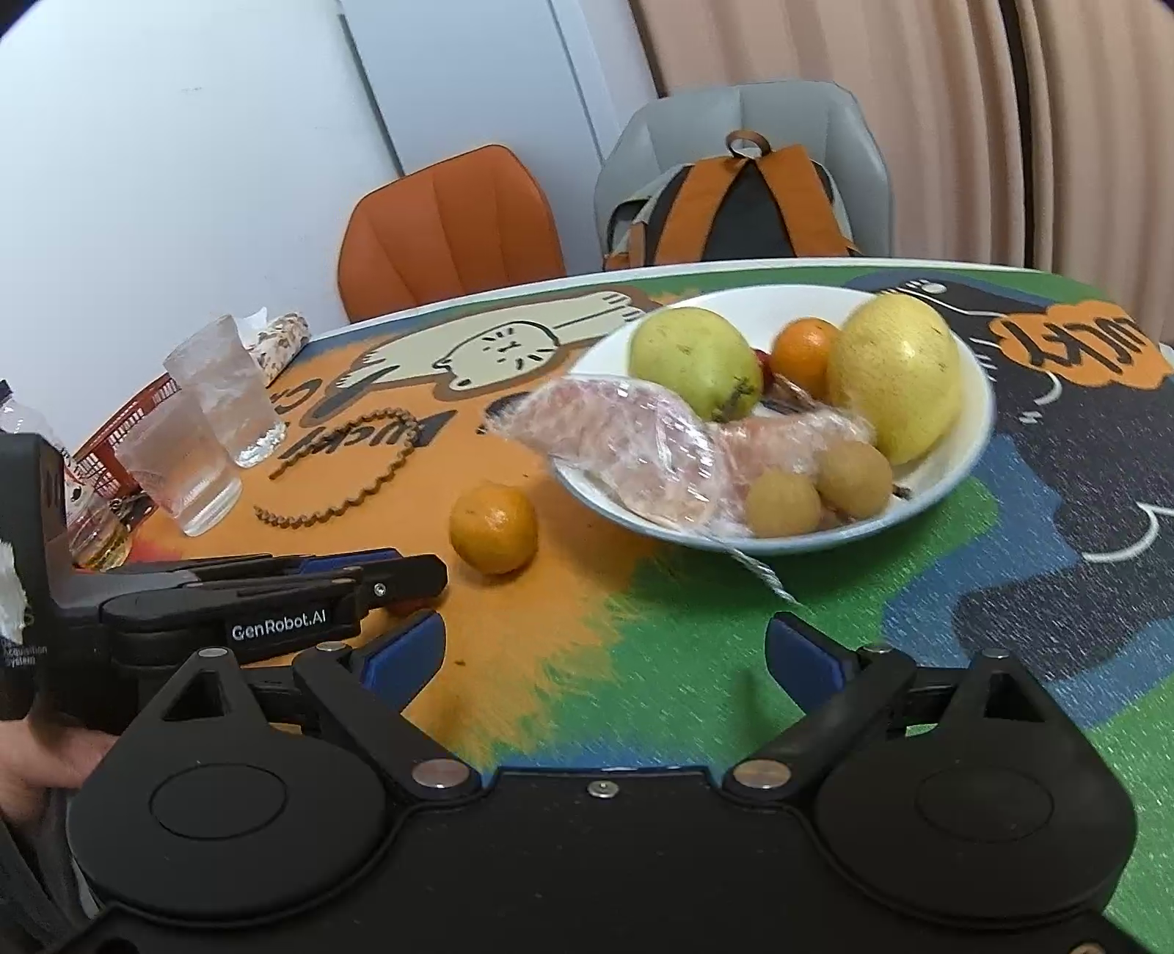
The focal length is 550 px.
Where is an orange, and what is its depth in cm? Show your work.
Position in the image: (494, 527)
Edge pixels: (493, 482), (493, 579)
Size in the image = 579 - 482 = 97 px
Real size ≈ 4.2 cm
Depth = focal length * real size / size in the image = 550 * 4.2 / 97 = 23.8 cm
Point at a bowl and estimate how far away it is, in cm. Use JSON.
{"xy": [976, 441], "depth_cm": 16.7}
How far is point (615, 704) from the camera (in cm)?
17.9
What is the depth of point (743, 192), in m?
0.648
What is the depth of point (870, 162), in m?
0.577
